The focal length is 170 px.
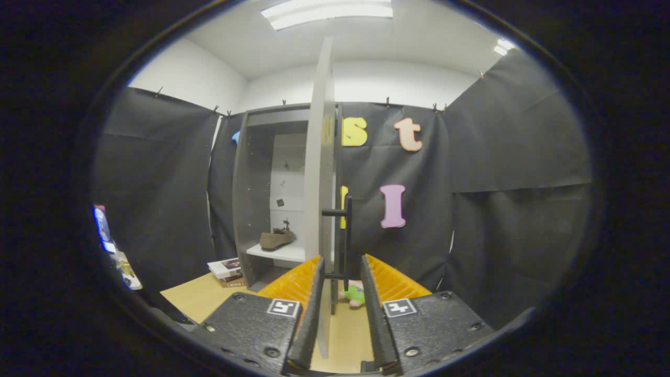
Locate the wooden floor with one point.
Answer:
(193, 298)

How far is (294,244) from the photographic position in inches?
28.70

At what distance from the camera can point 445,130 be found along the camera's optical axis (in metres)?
0.94

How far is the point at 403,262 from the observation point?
0.97m

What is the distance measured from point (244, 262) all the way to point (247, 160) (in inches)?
18.48

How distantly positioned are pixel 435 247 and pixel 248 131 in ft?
4.19

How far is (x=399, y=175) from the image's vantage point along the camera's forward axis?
1005 mm

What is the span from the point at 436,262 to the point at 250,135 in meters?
1.36

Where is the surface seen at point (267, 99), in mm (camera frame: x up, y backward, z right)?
(1001, -1273, -696)

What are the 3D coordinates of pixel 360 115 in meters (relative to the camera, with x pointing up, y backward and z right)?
(0.586, -1.049, 0.144)

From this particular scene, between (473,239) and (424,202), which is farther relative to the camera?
(424,202)

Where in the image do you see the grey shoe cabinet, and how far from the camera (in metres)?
(242, 199), 0.558 metres

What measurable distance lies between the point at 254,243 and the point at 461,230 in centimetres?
114.1

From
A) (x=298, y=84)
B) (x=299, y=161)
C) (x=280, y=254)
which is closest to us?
(x=280, y=254)

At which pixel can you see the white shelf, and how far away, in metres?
[280,253], 0.590 metres

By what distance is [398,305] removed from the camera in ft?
0.20

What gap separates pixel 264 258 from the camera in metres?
0.70

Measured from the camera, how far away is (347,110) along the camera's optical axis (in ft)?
3.47

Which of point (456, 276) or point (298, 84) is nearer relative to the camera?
point (456, 276)

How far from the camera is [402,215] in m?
0.99
